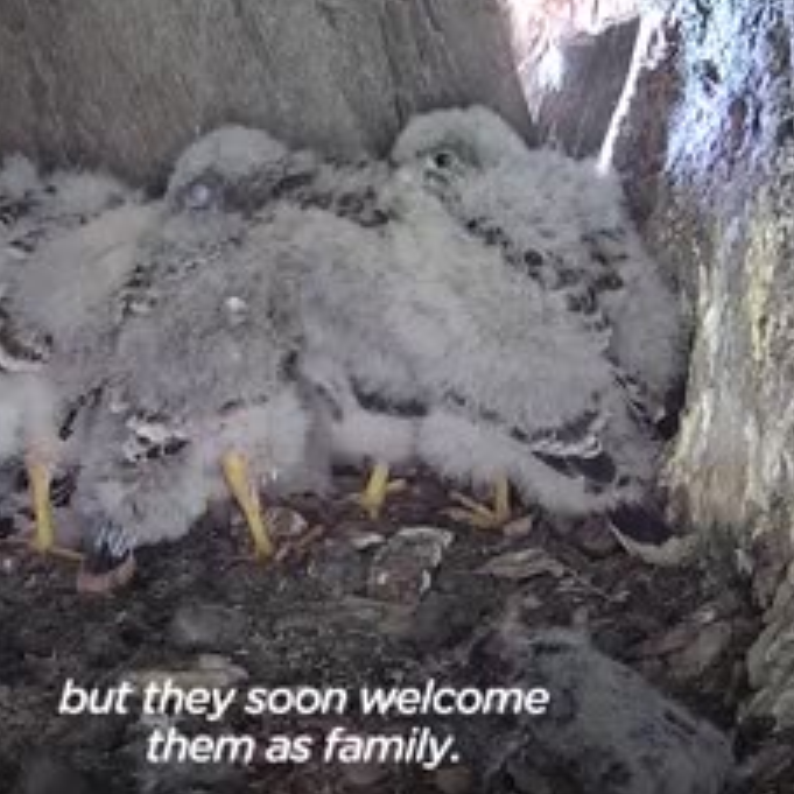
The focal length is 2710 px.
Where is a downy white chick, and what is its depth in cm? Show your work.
Location: (194, 365)
Edge pixels: (117, 585), (246, 131)
Size in the image = √((246 - 117)² + (585 - 131)²) = 472 px
Actual size ≈ 20.0 cm
Distance = focal length · actual size / size in the image = 2710 · 20.0 / 472 = 114.8 cm
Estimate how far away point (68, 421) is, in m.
1.15
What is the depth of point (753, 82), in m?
1.09
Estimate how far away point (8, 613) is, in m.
1.08
